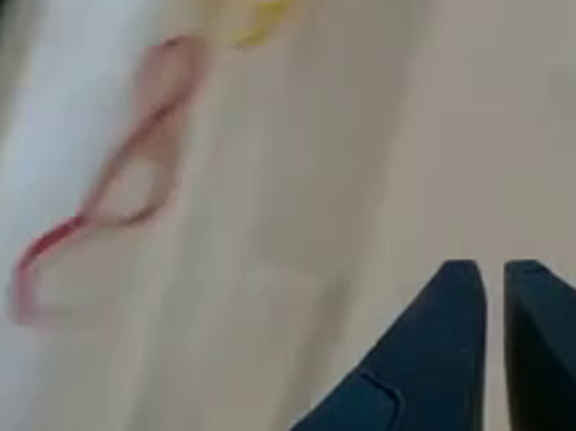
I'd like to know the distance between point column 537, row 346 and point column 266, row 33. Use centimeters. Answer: That's roughly 25.9 cm.
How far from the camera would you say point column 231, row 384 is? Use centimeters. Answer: Around 30.3 cm.
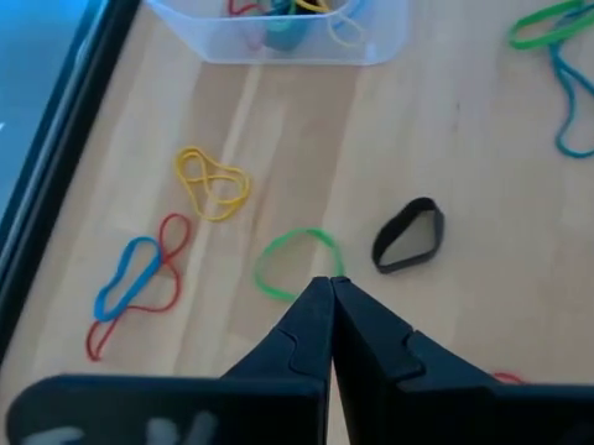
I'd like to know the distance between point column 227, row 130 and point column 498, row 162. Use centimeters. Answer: That's roughly 19.8 cm.
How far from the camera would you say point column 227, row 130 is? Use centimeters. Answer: Around 32.3 cm.
